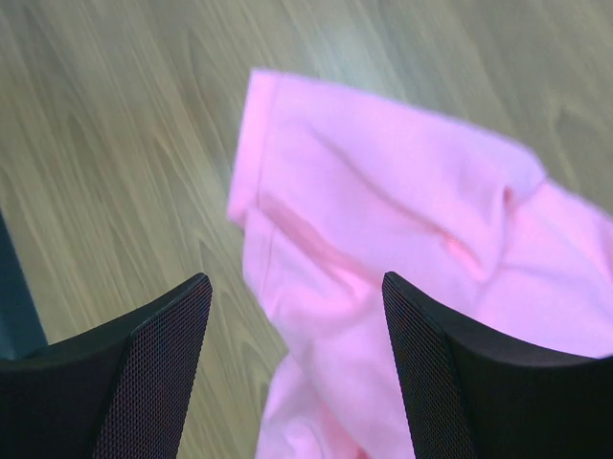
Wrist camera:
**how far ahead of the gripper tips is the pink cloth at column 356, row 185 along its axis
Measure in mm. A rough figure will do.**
126 millimetres

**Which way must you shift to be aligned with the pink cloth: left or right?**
right

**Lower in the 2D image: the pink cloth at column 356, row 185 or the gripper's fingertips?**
the gripper's fingertips

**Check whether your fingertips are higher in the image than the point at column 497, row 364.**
yes

